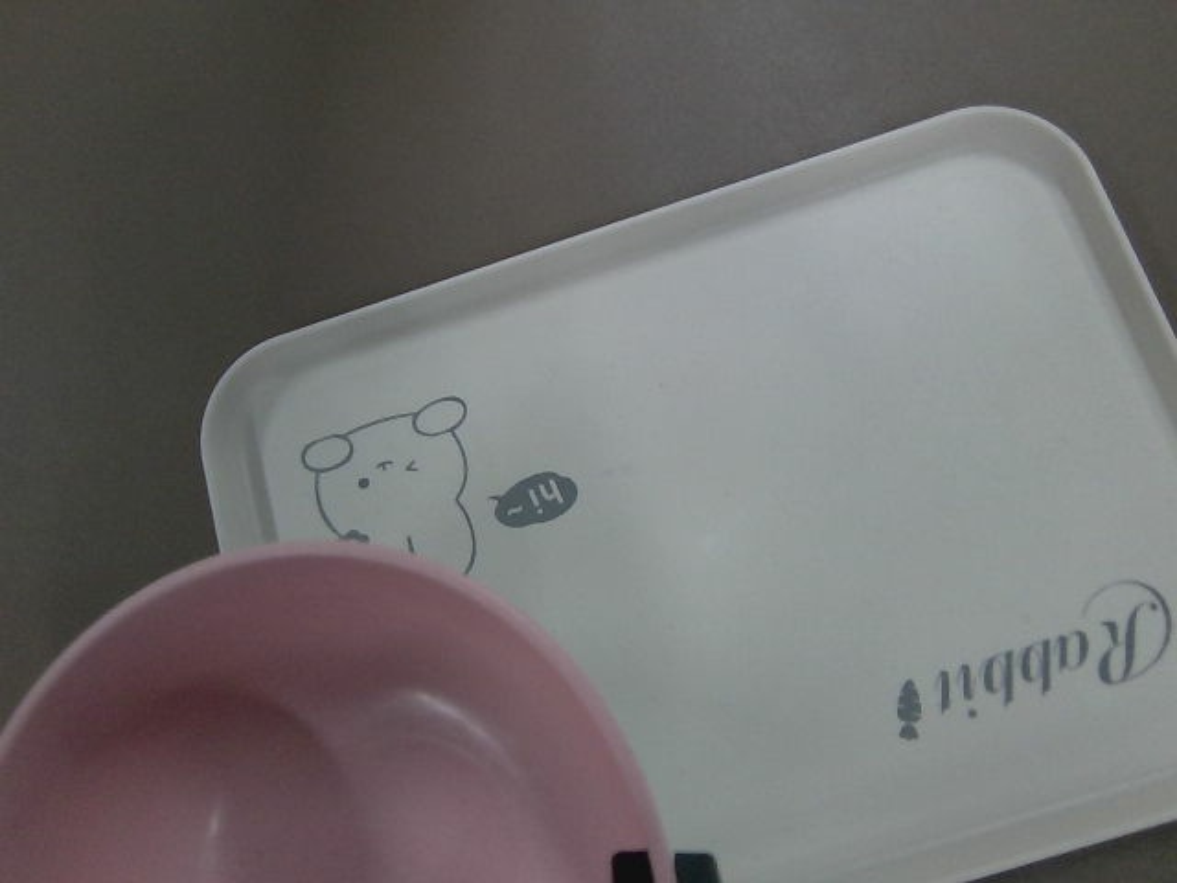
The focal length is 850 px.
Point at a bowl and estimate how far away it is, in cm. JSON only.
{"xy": [313, 736], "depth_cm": 20.3}
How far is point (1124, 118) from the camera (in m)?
0.28
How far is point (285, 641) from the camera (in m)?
0.19
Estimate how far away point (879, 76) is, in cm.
29.7
